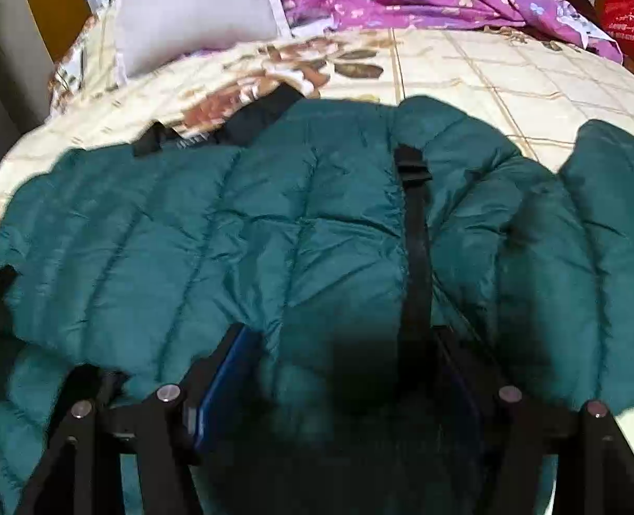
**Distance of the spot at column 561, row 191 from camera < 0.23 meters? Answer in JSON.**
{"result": true}

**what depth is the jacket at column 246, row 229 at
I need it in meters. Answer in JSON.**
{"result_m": 0.146}

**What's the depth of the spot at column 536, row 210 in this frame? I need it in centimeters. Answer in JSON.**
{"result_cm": 10.2}

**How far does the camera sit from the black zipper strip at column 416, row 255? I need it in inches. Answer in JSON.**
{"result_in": 4.7}

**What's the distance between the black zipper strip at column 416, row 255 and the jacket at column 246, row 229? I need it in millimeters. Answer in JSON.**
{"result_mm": 77}

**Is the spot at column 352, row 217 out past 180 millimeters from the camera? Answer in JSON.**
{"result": false}

